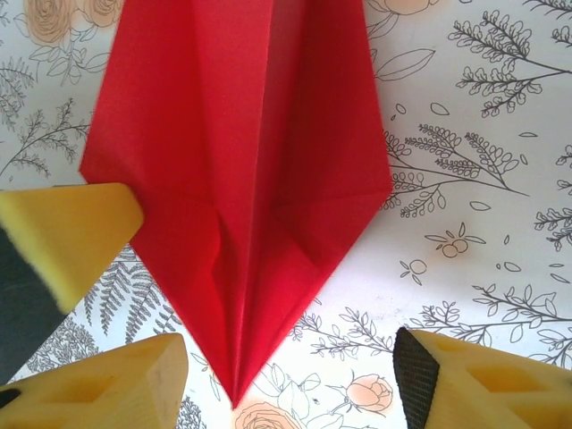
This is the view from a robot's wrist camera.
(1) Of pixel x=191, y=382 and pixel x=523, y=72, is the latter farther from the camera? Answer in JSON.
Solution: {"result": false}
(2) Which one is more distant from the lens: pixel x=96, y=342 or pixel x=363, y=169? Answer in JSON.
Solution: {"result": "pixel x=96, y=342"}
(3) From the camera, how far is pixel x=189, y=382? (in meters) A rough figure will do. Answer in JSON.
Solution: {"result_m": 0.18}
